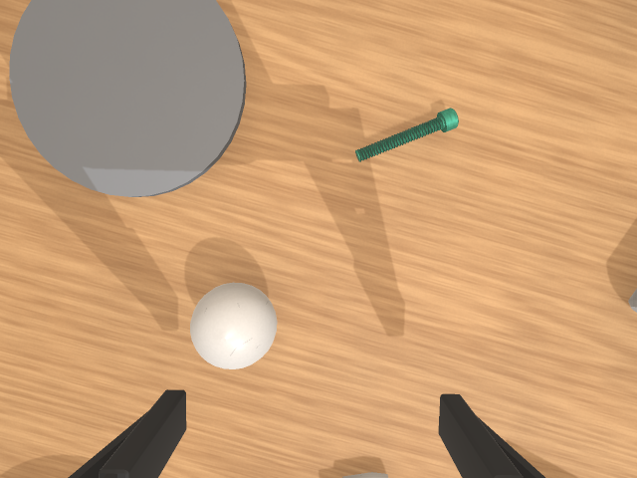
**Can you estimate how far the coaster at pixel (127, 90) is from the bolt at pixel (410, 134), in m?**
About 0.106 metres

**Give me the range from the camera to pixel (25, 311). Measure in m.**
About 0.145 metres

**How much distance separates the camera from the coaster at pixel (127, 90), in m?**
About 0.134 metres

